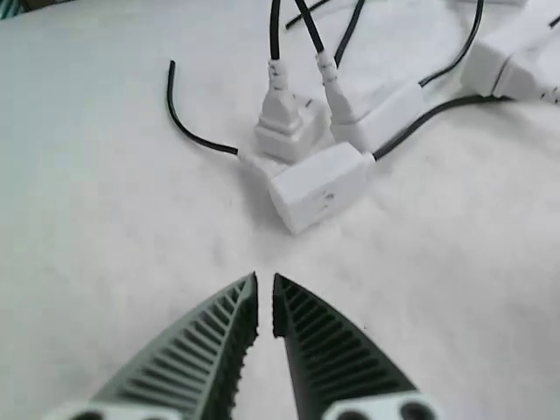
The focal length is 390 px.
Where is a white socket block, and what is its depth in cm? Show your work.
Position in the image: (327, 181)
Endpoints: (310, 157), (339, 211)
Apparent size = √((339 − 310)² + (211 − 157)²) = 61 px
True size ≈ 3.4 cm
Distance from the camera = focal length × true size ÷ apparent size = 390 × 3.4 ÷ 61 = 21.7 cm
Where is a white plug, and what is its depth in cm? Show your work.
Position in the image: (292, 122)
Endpoints: (263, 106), (326, 120)
Apparent size = √((326 − 263)² + (120 − 106)²) = 65 px
True size ≈ 4.2 cm
Distance from the camera = focal length × true size ÷ apparent size = 390 × 4.2 ÷ 65 = 25.2 cm
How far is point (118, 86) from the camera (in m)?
0.33
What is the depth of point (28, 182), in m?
0.29
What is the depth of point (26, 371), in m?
0.21
